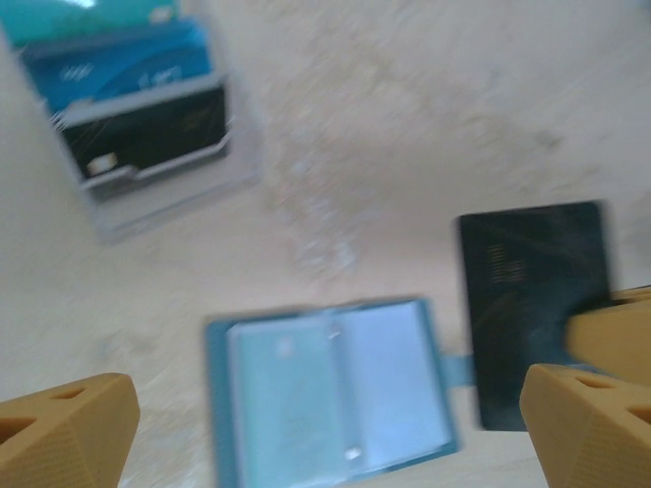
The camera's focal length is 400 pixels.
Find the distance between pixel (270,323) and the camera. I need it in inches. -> 9.4 inches.
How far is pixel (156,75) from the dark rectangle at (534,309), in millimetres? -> Roughly 215 millimetres in a straight line.
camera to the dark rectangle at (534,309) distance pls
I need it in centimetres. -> It's roughly 15.0 centimetres from the lens.
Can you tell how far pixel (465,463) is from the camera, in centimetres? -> 27.1 centimetres.
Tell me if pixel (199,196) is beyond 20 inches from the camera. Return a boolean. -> false
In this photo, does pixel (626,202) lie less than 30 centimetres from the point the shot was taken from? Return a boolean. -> false
